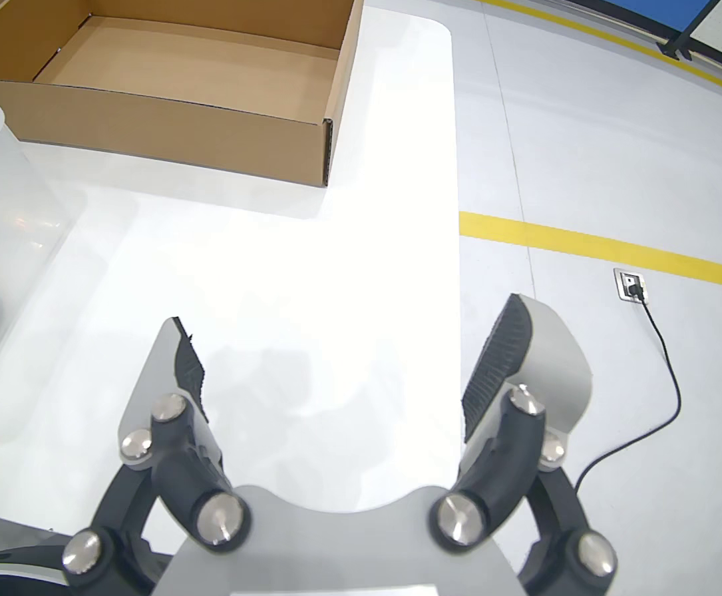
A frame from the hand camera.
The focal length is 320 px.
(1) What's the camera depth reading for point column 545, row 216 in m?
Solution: 1.091m
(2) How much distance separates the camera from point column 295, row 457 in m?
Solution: 0.202m
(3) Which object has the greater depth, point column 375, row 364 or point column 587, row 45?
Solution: Point column 587, row 45
